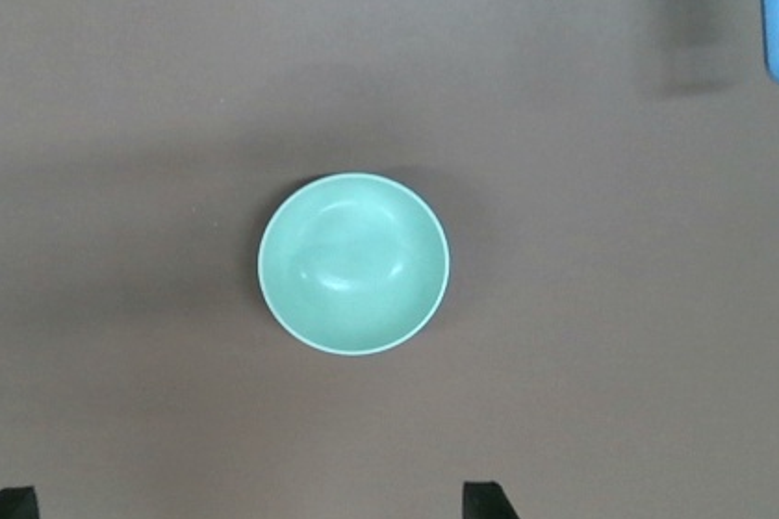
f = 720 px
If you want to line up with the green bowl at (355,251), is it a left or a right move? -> right
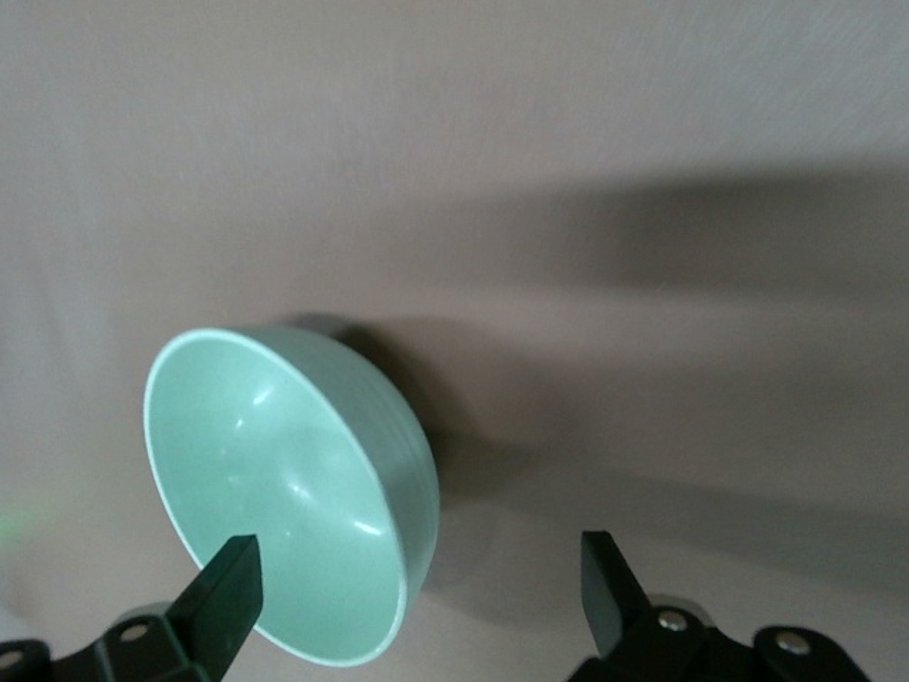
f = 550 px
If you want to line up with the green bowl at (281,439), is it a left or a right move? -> left
